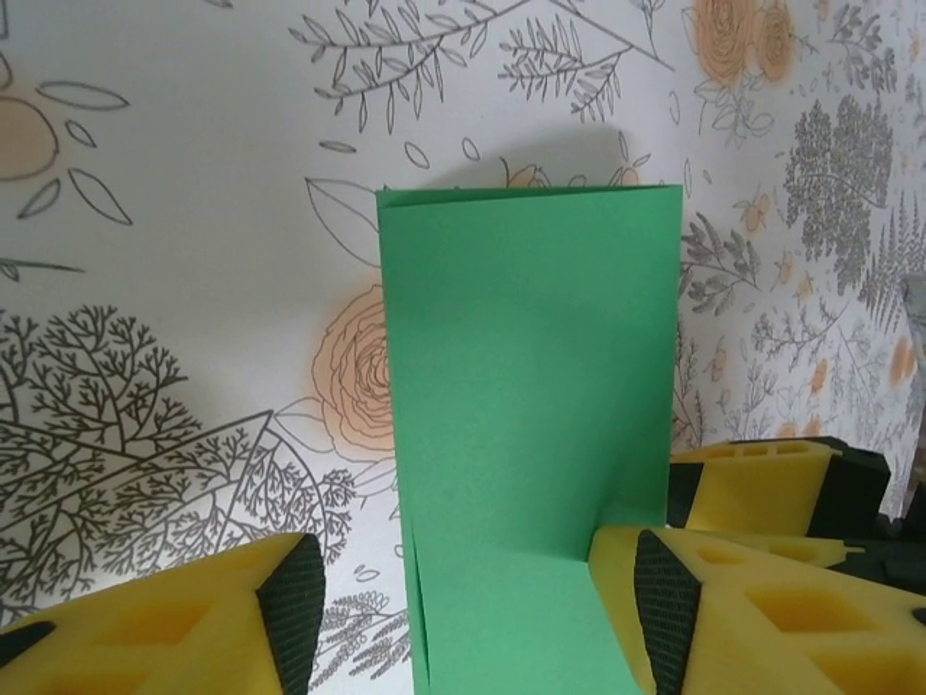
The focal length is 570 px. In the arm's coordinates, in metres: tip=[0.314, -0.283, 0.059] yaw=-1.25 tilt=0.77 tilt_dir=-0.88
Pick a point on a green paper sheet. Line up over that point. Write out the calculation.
Green paper sheet: pixel (531, 297)
Spot straight below the gripper: (346, 476)
Gap right in the picture ≈ 0.046 m
Gap up in the picture ≈ 0.036 m
Picture right, in the arm's axes = (cos(yaw), sin(yaw)) = (cos(-1.25), sin(-1.25)) = (0.315, -0.949)
Picture up, in the arm's axes = (-sin(yaw), cos(yaw)) = (0.949, 0.315)
Move = gap right · picture right + gap up · picture up = 0.046 · (0.315, -0.949) + 0.036 · (0.949, 0.315) = (0.049, -0.032) m
New position = tip + move = (0.314, -0.283) + (0.049, -0.032) = (0.363, -0.315) m
Distance to move = √(0.049² + (-0.032)²) = 0.059 m
Already lined up (within 0.02 m)? 0.059 ≥ 0.02, so no
